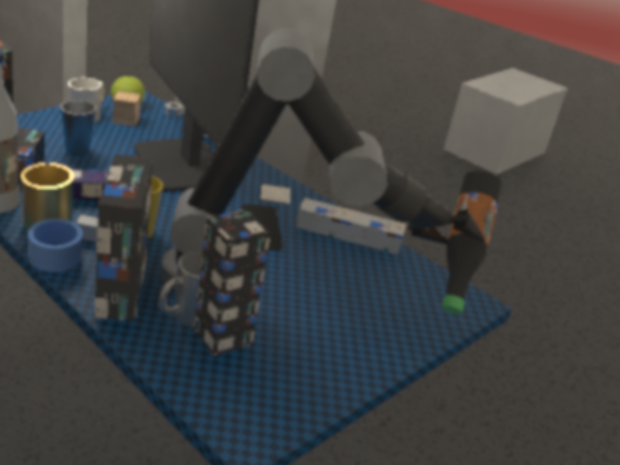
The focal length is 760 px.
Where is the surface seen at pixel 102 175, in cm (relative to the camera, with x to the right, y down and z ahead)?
(-40.7, -11.0, 145.5)

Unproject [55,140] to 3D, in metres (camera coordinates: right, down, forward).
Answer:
(-0.566, -0.203, 1.632)

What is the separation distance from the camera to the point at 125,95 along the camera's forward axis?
1.744 m

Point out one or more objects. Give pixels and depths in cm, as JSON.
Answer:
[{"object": "block", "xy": [125, 109], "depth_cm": 173.2}, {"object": "cup", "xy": [77, 125], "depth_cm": 153.8}]

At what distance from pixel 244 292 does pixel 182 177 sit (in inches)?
20.78

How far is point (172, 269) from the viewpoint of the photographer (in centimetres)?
124.8

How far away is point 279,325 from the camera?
1.232 m

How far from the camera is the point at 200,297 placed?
1141mm

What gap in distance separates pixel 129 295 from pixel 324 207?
1.575ft

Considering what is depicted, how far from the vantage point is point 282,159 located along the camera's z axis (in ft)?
9.631

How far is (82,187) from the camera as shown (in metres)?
1.428

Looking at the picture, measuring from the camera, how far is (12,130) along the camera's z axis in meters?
1.294

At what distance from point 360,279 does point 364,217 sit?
150mm

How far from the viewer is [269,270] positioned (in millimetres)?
1355
